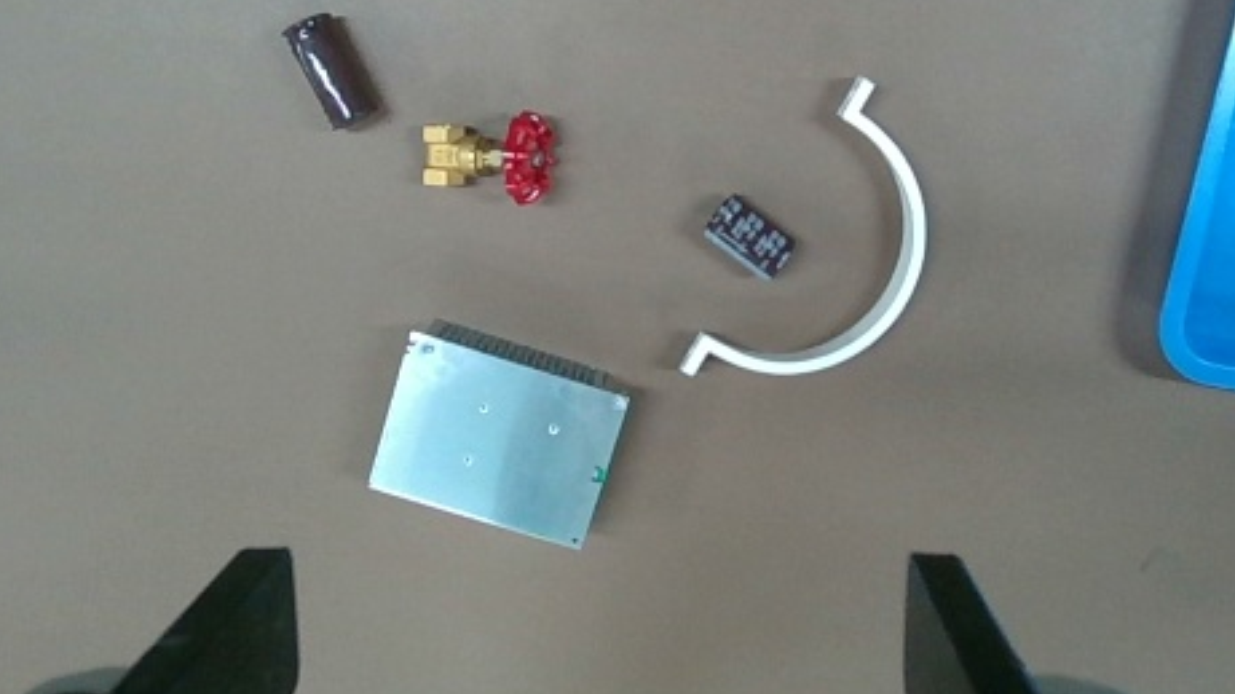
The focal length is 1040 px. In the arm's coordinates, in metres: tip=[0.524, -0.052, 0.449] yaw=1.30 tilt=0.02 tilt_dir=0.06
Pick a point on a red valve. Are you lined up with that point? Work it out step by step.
Red valve: pixel (515, 151)
Spot straight below the gripper: (643, 241)
Error right in the picture ≈ -0.069 m
Error up in the picture ≈ 0.057 m
Picture right, in the arm's axes = (cos(yaw), sin(yaw)) = (cos(1.30), sin(1.30)) = (0.267, 0.964)
Picture up, in the arm's axes = (-sin(yaw), cos(yaw)) = (-0.964, 0.267)
Move = error right × picture right + error up × picture up = -0.069 × (0.267, 0.964) + 0.057 × (-0.964, 0.267) = (-0.073, -0.051) m
Goal = tip + move = (0.524, -0.052) + (-0.073, -0.051) = (0.451, -0.103) m
Length of the move = √((-0.073)² + (-0.051)²) = 0.089 m
Lined up (within 0.02 m)? 0.089 ≥ 0.02, so no
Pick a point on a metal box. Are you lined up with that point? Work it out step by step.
Metal box: pixel (504, 438)
Spot straight below the gripper: (643, 241)
Error right in the picture ≈ -0.082 m
Error up in the picture ≈ -0.109 m
Picture right, in the arm's axes = (cos(yaw), sin(yaw)) = (cos(1.30), sin(1.30)) = (0.267, 0.964)
Picture up, in the arm's axes = (-sin(yaw), cos(yaw)) = (-0.964, 0.267)
Move = error right × picture right + error up × picture up = -0.082 × (0.267, 0.964) + (-0.109) × (-0.964, 0.267) = (0.083, -0.108) m
Goal = tip + move = (0.524, -0.052) + (0.083, -0.108) = (0.607, -0.160) m
Length of the move = √(0.083² + (-0.108)²) = 0.136 m
Lined up (within 0.02 m)? 0.136 ≥ 0.02, so no
